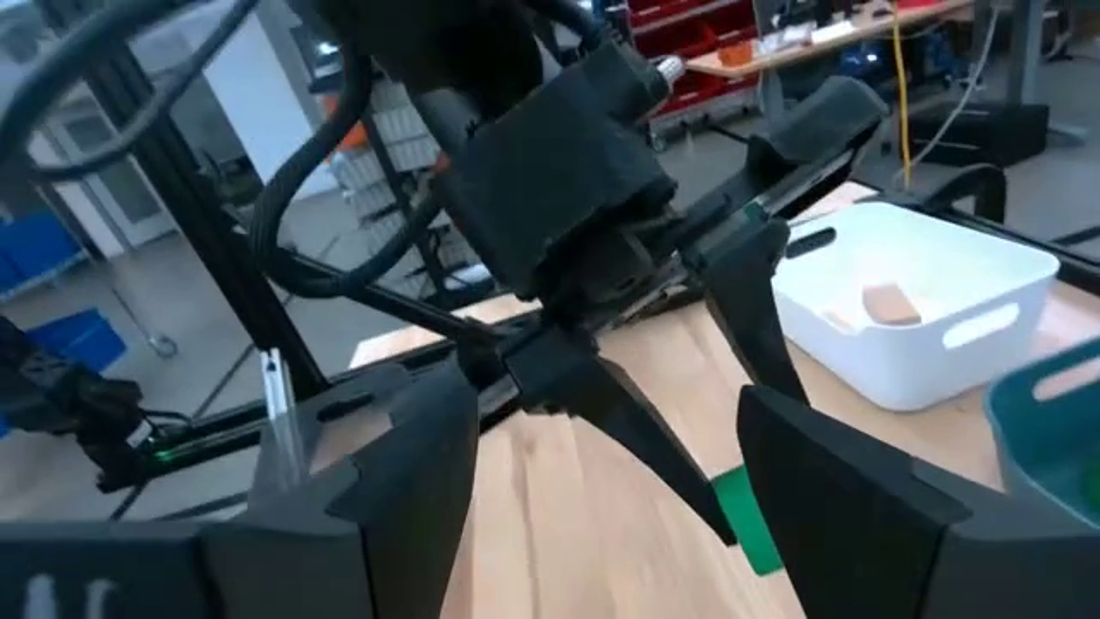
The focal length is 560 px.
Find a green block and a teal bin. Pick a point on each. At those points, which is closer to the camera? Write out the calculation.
Green block: at (731, 484), depth ≈ 16.8 cm
Teal bin: at (1044, 398), depth ≈ 30.9 cm
Comparison: 16.8 < 30.9
Answer: green block
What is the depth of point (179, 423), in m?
0.687
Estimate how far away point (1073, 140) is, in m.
2.292
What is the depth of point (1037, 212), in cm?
196.8
